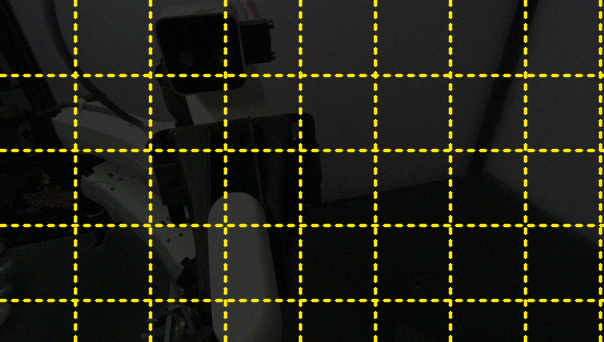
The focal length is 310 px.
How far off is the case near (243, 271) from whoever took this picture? Estimated at 10.9 cm.
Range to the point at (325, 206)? Roughly 76.3 cm.
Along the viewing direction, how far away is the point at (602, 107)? 59.0 cm or so.
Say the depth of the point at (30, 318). The depth is 52.4 cm.
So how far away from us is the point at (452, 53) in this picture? The point at (452, 53) sits about 71.8 cm away.
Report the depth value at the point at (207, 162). Looks like 15.7 cm.
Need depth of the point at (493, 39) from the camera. 72.8 cm, roughly.
